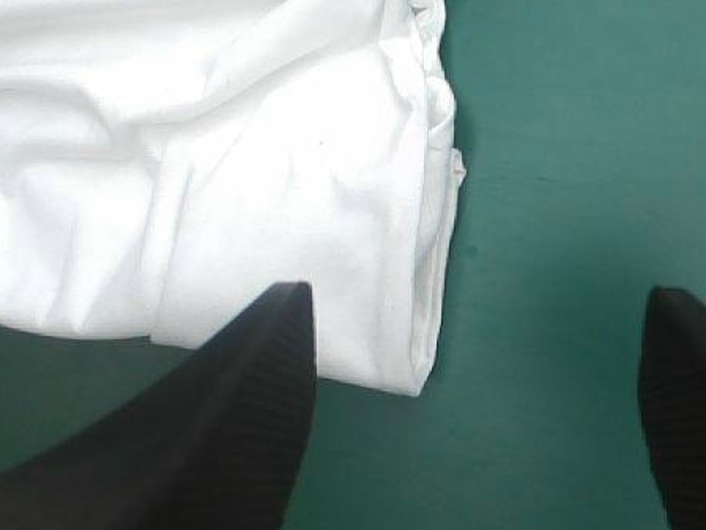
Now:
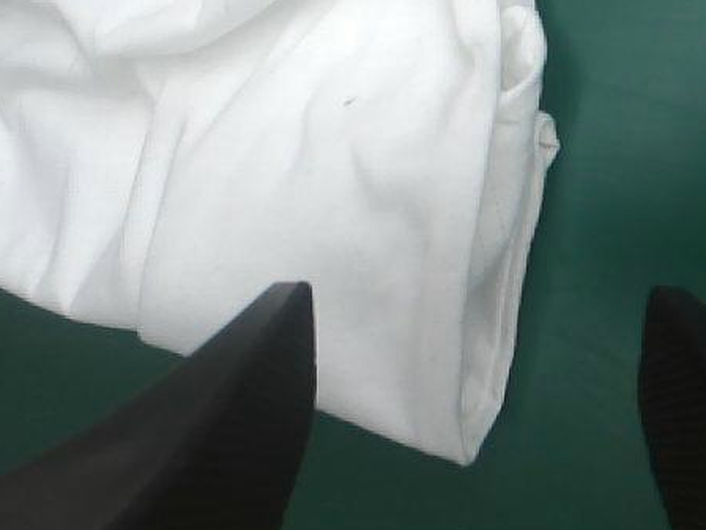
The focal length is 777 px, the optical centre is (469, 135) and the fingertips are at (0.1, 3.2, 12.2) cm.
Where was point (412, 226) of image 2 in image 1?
[375, 218]
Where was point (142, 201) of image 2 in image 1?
[157, 228]
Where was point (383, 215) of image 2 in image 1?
[354, 212]
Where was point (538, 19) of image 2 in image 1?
[448, 85]
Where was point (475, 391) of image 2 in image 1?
[415, 350]
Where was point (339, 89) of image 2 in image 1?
[314, 134]
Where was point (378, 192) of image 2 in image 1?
[351, 196]
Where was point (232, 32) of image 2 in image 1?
[224, 103]
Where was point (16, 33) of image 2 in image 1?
[26, 117]
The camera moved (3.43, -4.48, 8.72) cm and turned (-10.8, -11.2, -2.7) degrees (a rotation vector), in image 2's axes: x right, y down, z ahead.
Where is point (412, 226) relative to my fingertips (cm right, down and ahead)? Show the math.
In image 1: (375, 218)
Lens distortion: small
With the camera's turn undone = (375, 218) rotated by (10.8, 11.2, 2.7) degrees = (528, 70)
Shift in y = 70 - 226 = -156 px
Pixels from centre = 70 - 135 = -65 px
Depth = (focal length * move down - pixels from centre * move ahead) / shift = (777 * (-4.48) - (-65) * 8.72) / (-156) = (-3480.96 - (-566.8)) / (-156) = -2914.16 / (-156) = 18.7 cm
Right of the camera = (x - centre x) * depth / focal length = (412 - 469) * 18.7 / 777 = -1.4 cm
Down from the camera = (y - centre y) * depth / focal length = (226 - 135) * 18.7 / 777 = 2.2 cm
Offset = (right, down, depth) - fingertips = (-1.4, 2.2, 18.7) - (0.1, 3.2, 12.2) = (-1.5, -1.0, 6.5) cm
Between the fingers? no
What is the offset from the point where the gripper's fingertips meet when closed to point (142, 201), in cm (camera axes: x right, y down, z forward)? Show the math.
In image 1: (157, 228)
Lens distortion: small
With the camera's turn undone = (157, 228) rotated by (10.8, 11.2, 2.7) degrees = (323, 69)
Shift in x = 323 - 142 = 181 px
Pixels from centre = 323 - 469 = -146 px
Depth = (focal length * move right - pixels from centre * move ahead) / shift = (777 * 3.43 - (-146) * 8.72) / 181 = (2665.11 - (-1273.12)) / 181 = 3938.23 / 181 = 21.8 cm
Right of the camera = (x - centre x) * depth / focal length = (142 - 469) * 21.8 / 777 = -9.2 cm
Down from the camera = (y - centre y) * depth / focal length = (201 - 135) * 21.8 / 777 = 1.9 cm
Offset = (right, down, depth) - fingertips = (-9.2, 1.9, 21.8) - (0.1, 3.2, 12.2) = (-9.3, -1.3, 9.6) cm
Between the fingers? no
